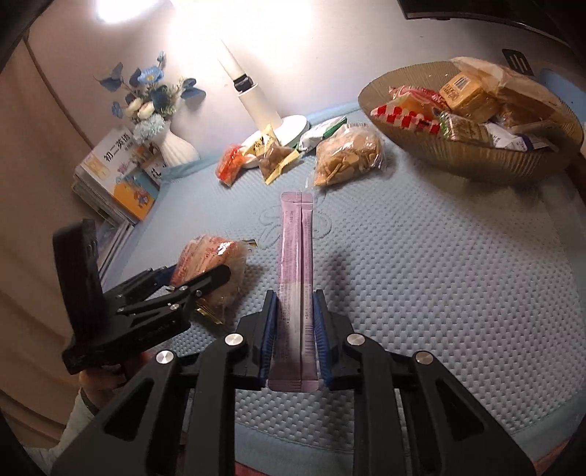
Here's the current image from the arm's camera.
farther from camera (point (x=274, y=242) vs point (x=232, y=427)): Point (x=274, y=242).
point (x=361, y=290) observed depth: 16.2 cm.
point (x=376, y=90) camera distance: 22.3 cm.
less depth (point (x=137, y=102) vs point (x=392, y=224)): Point (x=392, y=224).
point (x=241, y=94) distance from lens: 34.2 cm.
